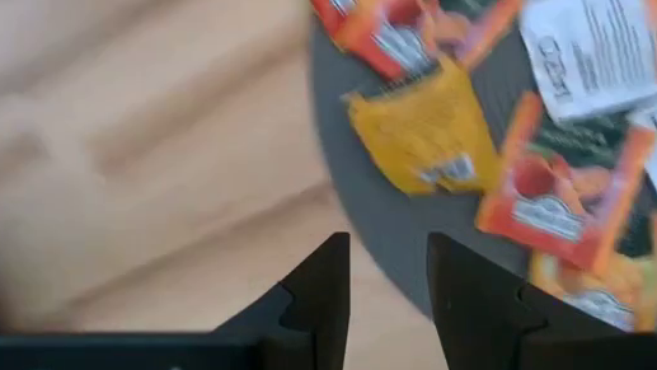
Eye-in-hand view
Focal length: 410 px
- Which one is less deep in the scene, the surface at (652, 93) or the surface at (140, 246)?
- The surface at (652, 93)
- depth of the surface at (445, 230)
- Roughly 22 centimeters
- What's the depth of the surface at (558, 181) in this frame?
- Roughly 20 centimeters
- Tell me how far into the scene the surface at (70, 19) sits, measured from the camera.
- Roughly 27 centimeters
